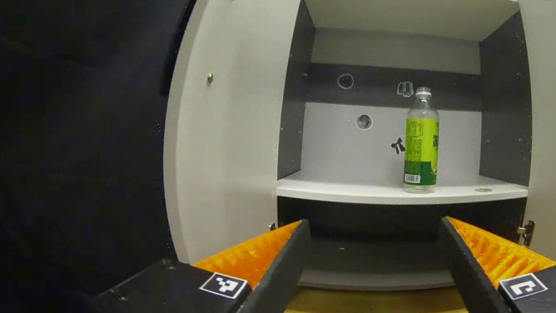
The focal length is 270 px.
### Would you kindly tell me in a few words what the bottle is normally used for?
Holding a drink

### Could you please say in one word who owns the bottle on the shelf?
Unknown

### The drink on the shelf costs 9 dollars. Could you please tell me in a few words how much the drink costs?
9 dollars

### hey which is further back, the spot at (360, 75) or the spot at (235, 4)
the spot at (360, 75)

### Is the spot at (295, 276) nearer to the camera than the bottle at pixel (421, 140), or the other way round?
the spot at (295, 276)

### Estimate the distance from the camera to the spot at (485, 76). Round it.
20in

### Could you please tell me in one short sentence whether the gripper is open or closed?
The gripper is open.

